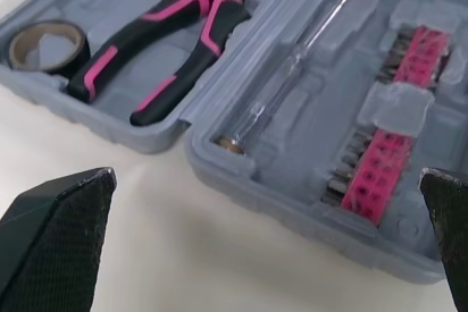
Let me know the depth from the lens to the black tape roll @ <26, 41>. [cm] 24.8 centimetres.
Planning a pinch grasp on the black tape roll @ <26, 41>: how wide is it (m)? 0.044 metres.
